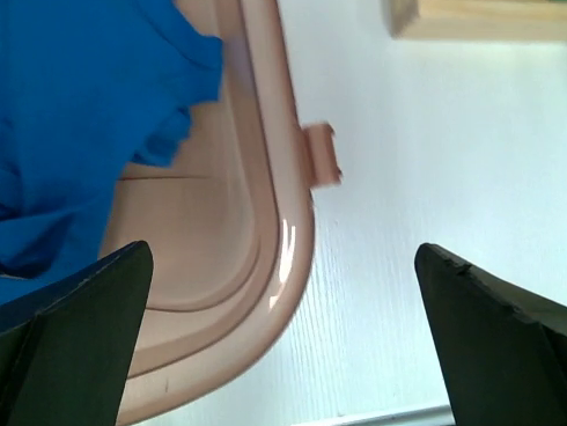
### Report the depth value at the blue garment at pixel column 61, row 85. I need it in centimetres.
28.3

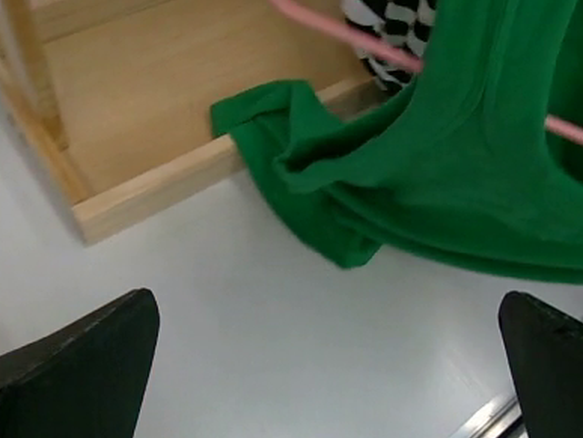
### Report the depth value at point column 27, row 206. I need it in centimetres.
54.1

